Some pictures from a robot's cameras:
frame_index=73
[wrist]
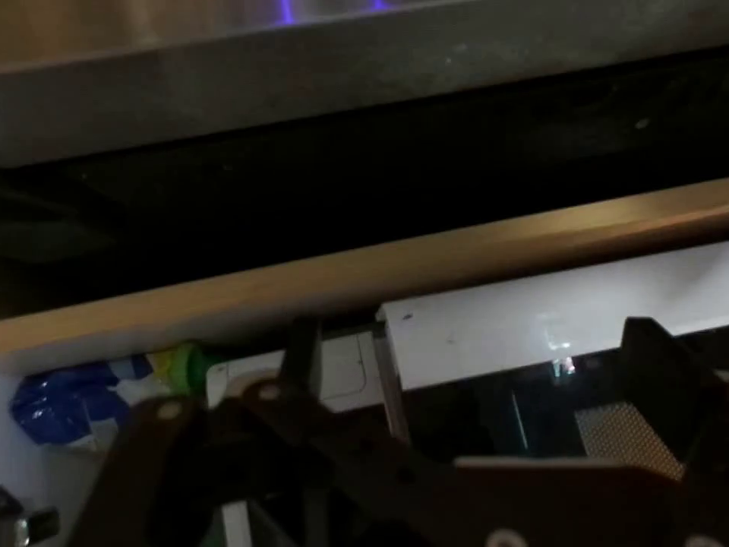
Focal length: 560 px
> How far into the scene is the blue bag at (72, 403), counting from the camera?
Approximately 33.0 centimetres.
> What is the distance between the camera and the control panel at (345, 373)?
Approximately 30.1 centimetres.
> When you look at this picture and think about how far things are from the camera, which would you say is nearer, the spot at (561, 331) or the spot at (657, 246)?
The spot at (561, 331).
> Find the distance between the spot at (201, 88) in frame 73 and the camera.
Approximately 21.9 centimetres.
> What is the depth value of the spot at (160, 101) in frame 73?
Approximately 22.1 centimetres.
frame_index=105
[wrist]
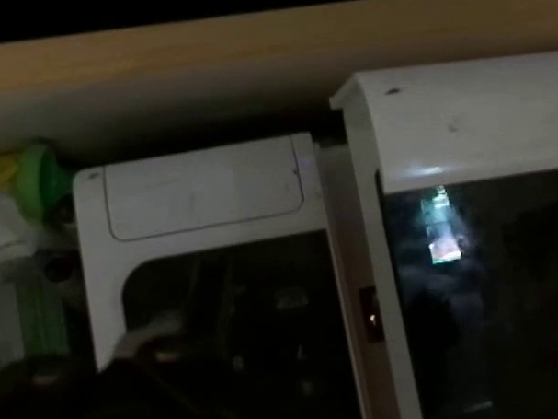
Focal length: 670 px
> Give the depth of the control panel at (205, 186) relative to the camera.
Approximately 25.7 centimetres.
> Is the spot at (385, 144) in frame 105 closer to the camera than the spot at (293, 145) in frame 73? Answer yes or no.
Yes.
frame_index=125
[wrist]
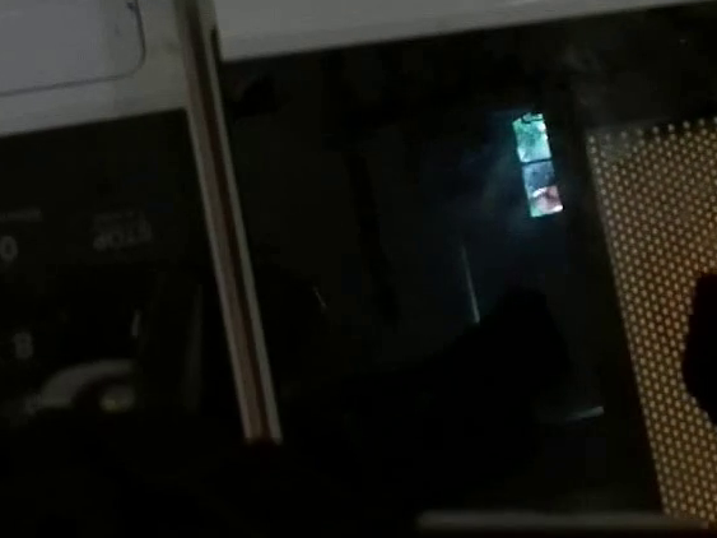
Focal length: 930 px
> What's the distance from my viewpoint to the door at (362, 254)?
Approximately 19.9 centimetres.
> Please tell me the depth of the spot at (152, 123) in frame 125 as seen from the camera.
Approximately 19.6 centimetres.
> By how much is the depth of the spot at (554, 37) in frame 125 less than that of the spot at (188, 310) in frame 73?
6.9 centimetres.
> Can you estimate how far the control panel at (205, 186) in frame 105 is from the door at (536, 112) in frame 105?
Approximately 12.6 centimetres.
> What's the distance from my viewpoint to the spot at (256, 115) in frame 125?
Approximately 19.3 centimetres.
